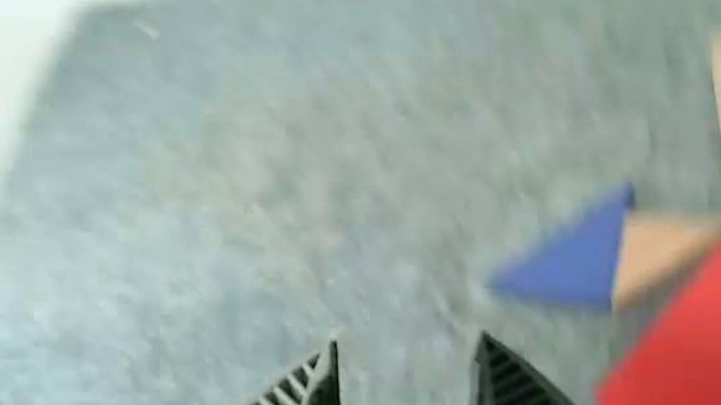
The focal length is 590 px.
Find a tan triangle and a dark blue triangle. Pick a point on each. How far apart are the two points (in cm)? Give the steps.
Tan triangle: at (660, 243), depth: about 20.4 cm
Dark blue triangle: at (569, 269), depth: about 21.2 cm
Offset across the image: about 2.9 cm
Depth offset = 21.2 - 20.4 = 0.8 cm
Straight-line distance = sqrt(offset across the image^2 + depth offset^2) = sqrt(2.9^2 + 0.8^2) = 3.0 cm
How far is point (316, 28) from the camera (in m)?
0.30
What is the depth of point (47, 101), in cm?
35.4
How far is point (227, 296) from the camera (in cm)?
26.6
